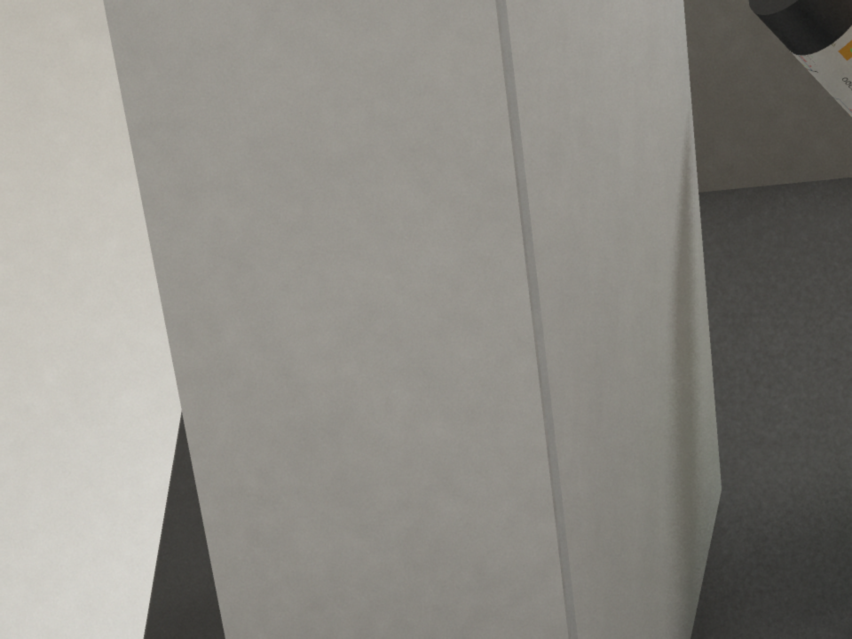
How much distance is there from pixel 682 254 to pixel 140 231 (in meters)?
2.023

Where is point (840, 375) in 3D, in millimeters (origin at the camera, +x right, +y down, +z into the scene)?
(302, 41, 2018)

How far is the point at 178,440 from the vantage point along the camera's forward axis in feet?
6.723

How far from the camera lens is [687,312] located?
174.9 cm

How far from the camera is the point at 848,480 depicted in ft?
6.238

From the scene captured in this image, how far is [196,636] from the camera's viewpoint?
6.017 feet

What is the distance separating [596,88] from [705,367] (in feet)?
1.423

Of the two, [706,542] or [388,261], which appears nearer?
[388,261]

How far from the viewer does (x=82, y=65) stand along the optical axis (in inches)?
163.97

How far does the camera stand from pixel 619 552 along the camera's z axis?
59.39 inches

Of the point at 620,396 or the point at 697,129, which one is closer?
the point at 620,396

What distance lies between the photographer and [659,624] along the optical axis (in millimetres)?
1646

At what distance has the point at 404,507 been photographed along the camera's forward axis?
1362mm

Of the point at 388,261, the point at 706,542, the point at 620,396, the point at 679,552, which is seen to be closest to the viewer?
the point at 388,261

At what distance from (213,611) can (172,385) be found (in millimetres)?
1476

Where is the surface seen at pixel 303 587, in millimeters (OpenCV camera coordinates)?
(-62, 135, 1401)

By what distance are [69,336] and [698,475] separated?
1767mm

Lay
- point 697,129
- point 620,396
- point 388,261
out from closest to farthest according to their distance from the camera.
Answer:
1. point 388,261
2. point 620,396
3. point 697,129

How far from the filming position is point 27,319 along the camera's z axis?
350.4 centimetres

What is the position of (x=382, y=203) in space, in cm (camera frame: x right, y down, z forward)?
(-2.0, -5.3, 127.5)

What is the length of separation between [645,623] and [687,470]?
18.1 cm

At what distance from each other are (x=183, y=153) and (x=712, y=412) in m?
0.669

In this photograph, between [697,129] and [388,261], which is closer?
[388,261]
